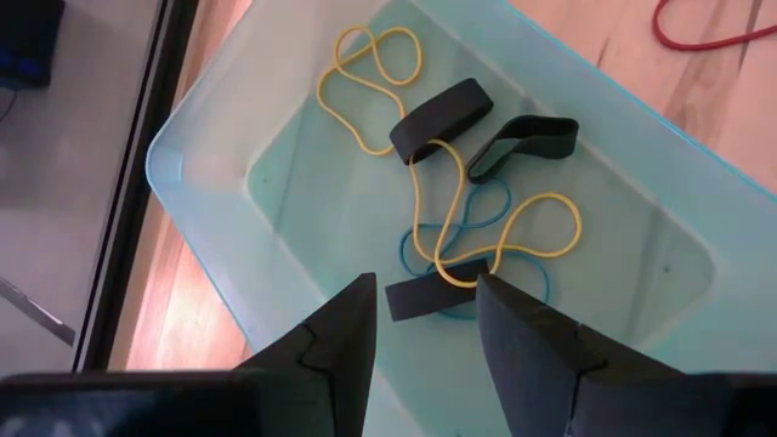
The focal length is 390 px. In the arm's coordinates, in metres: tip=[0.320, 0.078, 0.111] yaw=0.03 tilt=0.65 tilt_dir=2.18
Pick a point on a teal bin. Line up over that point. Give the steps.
Teal bin: pixel (289, 205)
Where the gripper would land: (490, 291)
Error right in the picture ≈ -0.129 m
Error up in the picture ≈ 0.058 m
Picture right, in the arm's axes = (cos(yaw), sin(yaw)) = (cos(0.03), sin(0.03)) = (1.000, 0.030)
Picture up, in the arm's axes = (-sin(yaw), cos(yaw)) = (-0.030, 1.000)
Move = error right * picture right + error up * picture up = -0.129 * (1.000, 0.030) + 0.058 * (-0.030, 1.000) = (-0.131, 0.054) m
Target = tip + move = (0.320, 0.078) + (-0.131, 0.054) = (0.189, 0.132) m
Length of the move = sqrt((-0.131)^2 + 0.054^2) = 0.142 m
Lined up before the move (within 0.02 m)? 0.142 >= 0.02, so no
